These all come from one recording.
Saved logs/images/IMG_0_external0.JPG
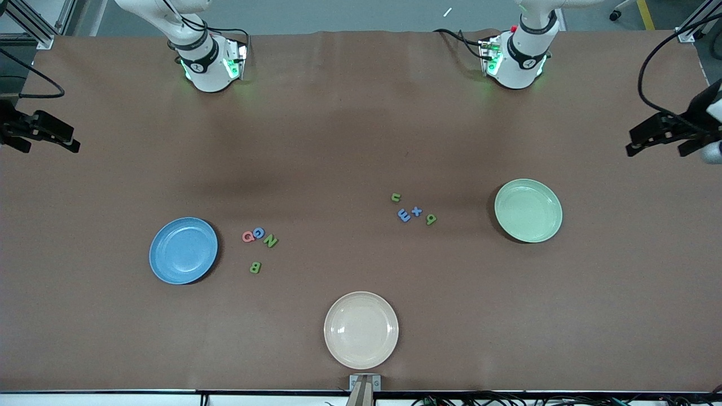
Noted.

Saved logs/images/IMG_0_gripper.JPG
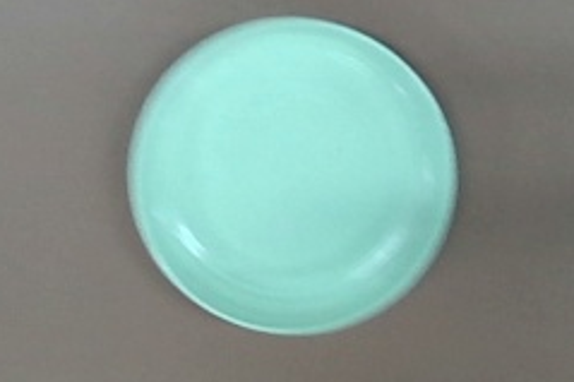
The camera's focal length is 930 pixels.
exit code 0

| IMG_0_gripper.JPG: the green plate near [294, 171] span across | 204 millimeters. |
